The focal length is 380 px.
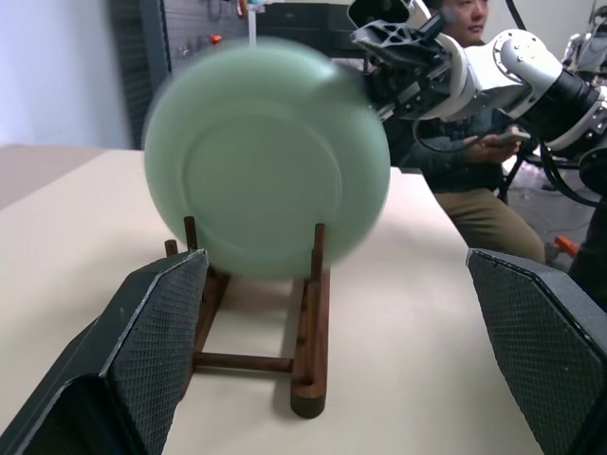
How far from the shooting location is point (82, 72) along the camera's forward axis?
0.934 metres

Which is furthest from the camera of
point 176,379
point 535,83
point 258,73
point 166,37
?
point 166,37

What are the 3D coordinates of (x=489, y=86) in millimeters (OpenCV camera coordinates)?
(150, -117, 300)

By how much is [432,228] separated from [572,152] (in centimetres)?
17.7

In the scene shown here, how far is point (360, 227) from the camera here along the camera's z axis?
28.0cm

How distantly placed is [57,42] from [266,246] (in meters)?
0.900

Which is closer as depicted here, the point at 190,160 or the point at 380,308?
the point at 190,160

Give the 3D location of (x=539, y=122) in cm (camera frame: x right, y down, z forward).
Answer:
(21.6, -9.9, 34.0)

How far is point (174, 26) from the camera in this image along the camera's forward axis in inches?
38.69

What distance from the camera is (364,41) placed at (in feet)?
0.821

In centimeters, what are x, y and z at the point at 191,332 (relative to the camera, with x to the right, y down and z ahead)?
(-2.7, 2.4, 8.9)

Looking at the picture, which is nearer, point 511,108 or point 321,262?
point 321,262

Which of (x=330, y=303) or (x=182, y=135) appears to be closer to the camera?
(x=182, y=135)

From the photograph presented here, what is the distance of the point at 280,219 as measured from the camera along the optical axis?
27.6 cm

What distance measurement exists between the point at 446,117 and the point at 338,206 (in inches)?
5.28

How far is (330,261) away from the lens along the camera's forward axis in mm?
294

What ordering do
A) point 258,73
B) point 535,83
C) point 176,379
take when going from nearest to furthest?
point 176,379 < point 258,73 < point 535,83

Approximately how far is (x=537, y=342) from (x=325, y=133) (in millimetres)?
194

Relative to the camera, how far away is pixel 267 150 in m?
0.252

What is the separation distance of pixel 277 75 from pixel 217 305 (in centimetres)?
19.4

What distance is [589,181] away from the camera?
354mm

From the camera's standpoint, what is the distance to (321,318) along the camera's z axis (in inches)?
12.07

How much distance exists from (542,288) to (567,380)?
1.7 cm
